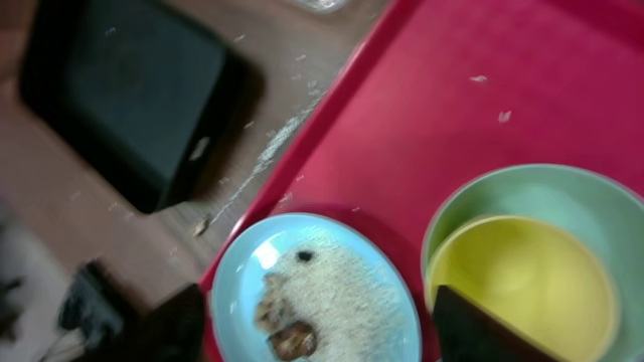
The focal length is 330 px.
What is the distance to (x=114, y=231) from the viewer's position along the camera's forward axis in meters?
0.387

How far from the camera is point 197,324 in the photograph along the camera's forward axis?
8.8cm

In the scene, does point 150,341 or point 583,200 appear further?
point 583,200

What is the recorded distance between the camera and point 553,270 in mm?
208

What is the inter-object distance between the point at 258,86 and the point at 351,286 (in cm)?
19.3

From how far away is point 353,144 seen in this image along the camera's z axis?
264mm

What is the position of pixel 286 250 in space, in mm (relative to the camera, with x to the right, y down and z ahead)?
(-28, 62, 284)

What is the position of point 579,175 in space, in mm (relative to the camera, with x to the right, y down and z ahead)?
(135, -2, 168)

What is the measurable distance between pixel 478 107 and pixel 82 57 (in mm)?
439

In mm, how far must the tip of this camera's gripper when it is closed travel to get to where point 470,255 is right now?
170

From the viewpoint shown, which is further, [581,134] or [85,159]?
[85,159]

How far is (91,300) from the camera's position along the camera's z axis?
38.2 cm

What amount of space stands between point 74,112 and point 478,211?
458 mm

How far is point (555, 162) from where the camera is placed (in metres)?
0.212

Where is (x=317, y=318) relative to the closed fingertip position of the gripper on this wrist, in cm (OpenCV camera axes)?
(-0.1, 8.0, 17.6)

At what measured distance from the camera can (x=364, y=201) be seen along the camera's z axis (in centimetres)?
26.2

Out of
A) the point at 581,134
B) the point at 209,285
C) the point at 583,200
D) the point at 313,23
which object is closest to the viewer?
the point at 583,200

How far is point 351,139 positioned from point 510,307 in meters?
0.165

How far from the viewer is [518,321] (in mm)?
218

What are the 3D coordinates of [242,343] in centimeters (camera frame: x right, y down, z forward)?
(-7.1, 15.2, 30.2)

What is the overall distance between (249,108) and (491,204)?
0.709 feet

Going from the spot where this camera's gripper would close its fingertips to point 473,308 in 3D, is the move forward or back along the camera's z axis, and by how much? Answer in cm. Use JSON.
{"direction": "back", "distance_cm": 2.0}

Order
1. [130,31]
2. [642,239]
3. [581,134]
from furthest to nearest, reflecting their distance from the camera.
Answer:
[130,31]
[581,134]
[642,239]

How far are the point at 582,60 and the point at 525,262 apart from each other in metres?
0.134

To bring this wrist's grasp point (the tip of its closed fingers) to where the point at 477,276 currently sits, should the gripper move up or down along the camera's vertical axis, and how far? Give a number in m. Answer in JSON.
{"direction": "down", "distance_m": 0.033}

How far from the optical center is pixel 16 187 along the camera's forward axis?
462mm

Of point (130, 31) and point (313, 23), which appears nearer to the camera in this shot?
point (313, 23)
